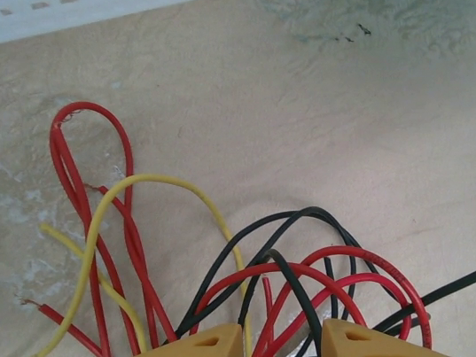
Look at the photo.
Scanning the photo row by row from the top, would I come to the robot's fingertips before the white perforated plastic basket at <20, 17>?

No.

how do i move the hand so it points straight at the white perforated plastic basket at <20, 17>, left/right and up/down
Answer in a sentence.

Move 10.5 cm to the left and 8.1 cm up.

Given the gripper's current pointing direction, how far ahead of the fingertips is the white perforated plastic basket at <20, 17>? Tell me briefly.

8.9 cm from the fingertips.

